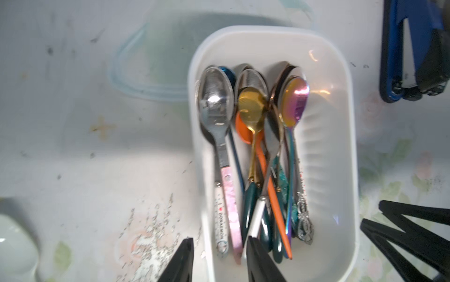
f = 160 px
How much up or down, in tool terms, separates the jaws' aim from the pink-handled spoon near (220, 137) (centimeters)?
Moving 1.8 cm up aligns it.
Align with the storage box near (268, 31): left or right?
I'd say right.
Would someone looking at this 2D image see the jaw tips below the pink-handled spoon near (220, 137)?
Yes.
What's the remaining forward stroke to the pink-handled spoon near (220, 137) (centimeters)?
Looks like 10.3 cm.
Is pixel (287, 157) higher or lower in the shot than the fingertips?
Pixel (287, 157) is higher in the shot.
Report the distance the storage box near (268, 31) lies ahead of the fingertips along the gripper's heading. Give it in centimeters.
Something like 10.6 cm.
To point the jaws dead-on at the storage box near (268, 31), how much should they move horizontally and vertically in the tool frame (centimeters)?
Move the gripper 4.2 cm right and 11.2 cm up.
